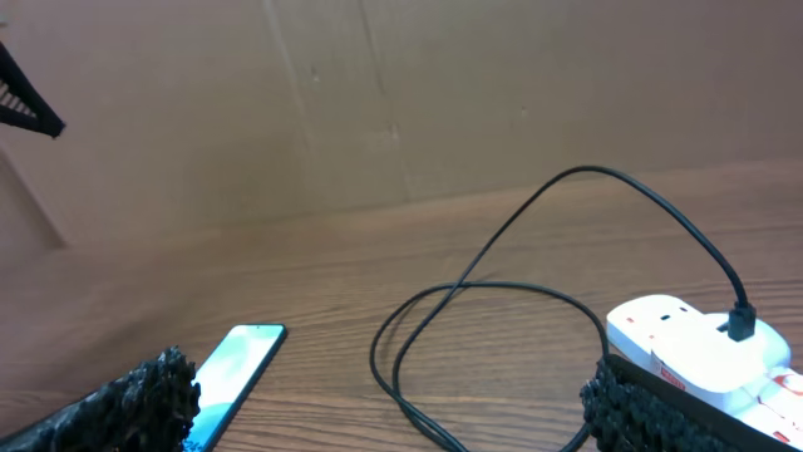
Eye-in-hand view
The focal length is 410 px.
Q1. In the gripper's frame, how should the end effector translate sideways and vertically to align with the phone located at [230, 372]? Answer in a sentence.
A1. It's 0.170 m left and 0.232 m down.

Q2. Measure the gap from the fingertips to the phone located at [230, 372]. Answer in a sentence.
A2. It's 0.371 m.

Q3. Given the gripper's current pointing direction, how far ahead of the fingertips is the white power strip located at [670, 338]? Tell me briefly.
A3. About 0.140 m.

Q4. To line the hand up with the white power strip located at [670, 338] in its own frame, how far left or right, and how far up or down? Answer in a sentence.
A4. Move 0.178 m right and 0.107 m down.

